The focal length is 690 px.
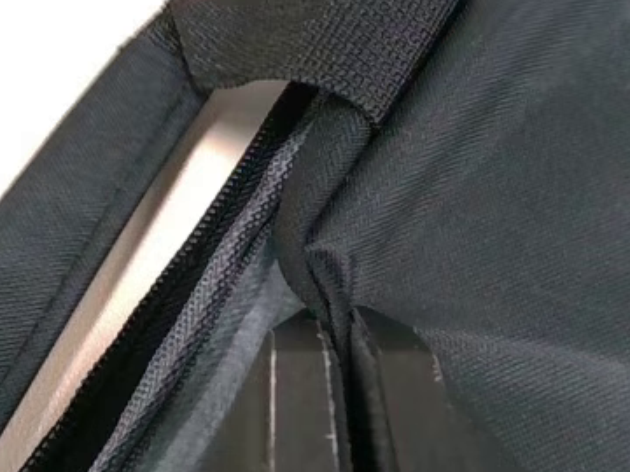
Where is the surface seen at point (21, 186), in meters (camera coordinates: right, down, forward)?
(-0.042, -0.007, 0.097)

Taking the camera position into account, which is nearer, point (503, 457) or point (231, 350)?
point (503, 457)

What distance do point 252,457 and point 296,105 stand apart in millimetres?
63

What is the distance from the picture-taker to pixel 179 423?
92 mm

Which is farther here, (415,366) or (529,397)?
(529,397)

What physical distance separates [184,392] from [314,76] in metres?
0.050

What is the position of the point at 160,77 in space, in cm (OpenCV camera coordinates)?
(-2.5, -2.5, 11.0)

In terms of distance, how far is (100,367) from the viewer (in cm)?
9.3

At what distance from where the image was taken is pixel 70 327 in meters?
0.096

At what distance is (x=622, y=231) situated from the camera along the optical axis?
0.420ft

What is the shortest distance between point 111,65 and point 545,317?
81mm

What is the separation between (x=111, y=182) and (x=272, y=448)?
0.054 meters

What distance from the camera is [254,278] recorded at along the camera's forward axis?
101 mm

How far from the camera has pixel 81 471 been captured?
0.086 meters

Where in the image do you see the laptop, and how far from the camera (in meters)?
(133, 271), 0.101 meters

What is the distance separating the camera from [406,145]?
0.112 metres

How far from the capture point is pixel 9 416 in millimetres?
87

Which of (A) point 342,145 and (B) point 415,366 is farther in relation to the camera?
(A) point 342,145
